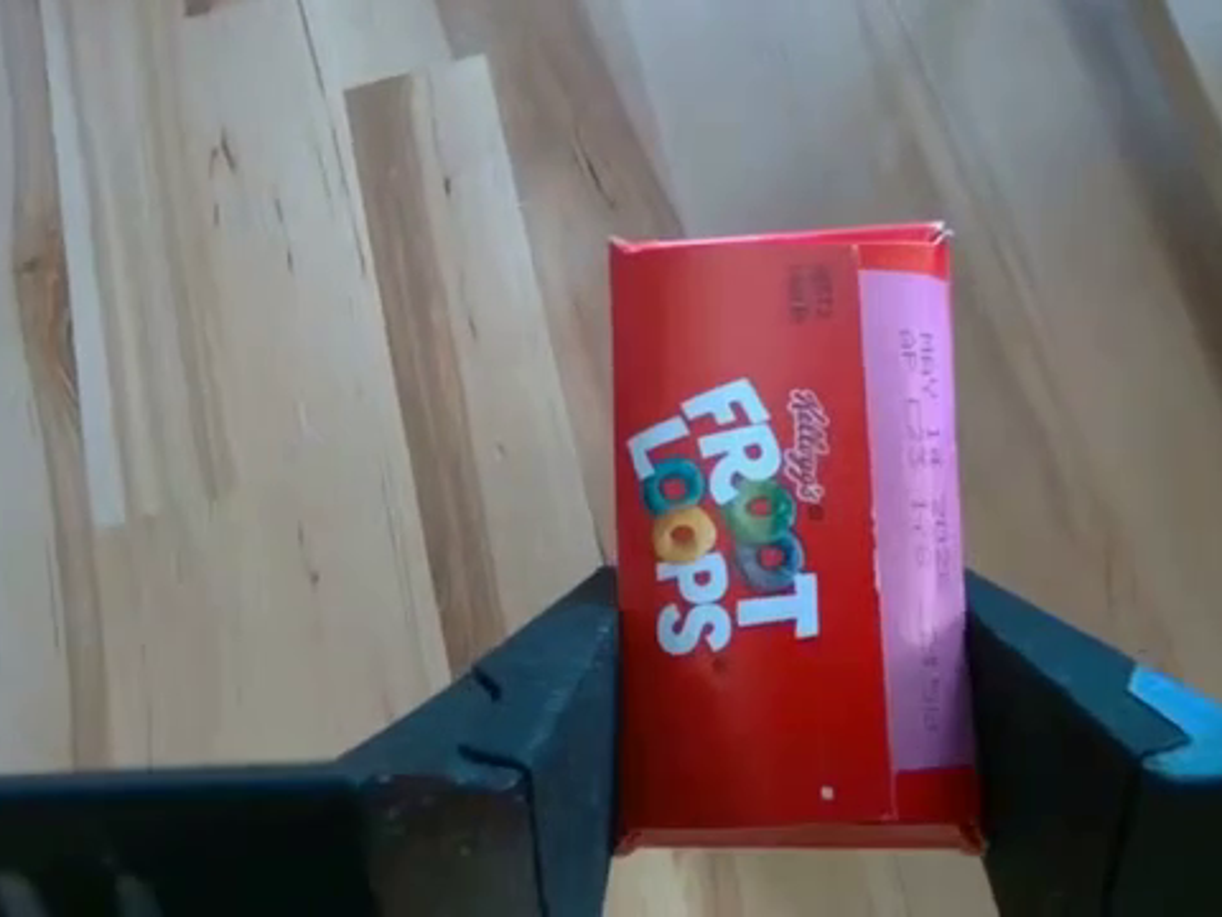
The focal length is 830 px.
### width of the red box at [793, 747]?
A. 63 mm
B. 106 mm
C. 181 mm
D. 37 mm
D

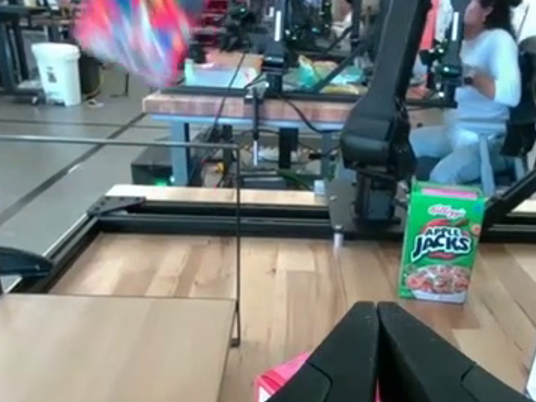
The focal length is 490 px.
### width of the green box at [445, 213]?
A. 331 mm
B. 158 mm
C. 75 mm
C

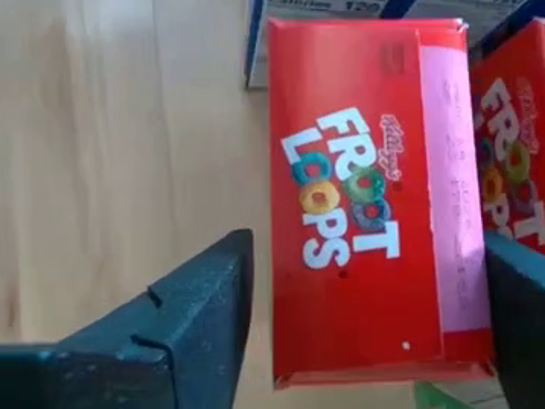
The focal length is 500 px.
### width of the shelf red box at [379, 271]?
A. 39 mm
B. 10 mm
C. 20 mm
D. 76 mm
A

